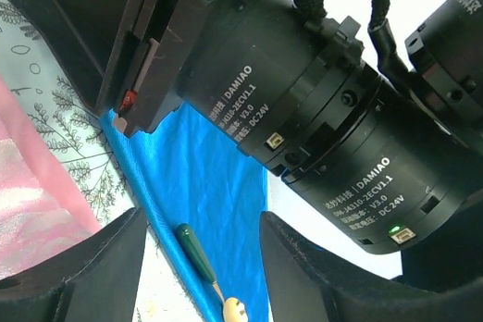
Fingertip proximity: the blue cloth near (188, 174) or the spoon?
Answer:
The blue cloth
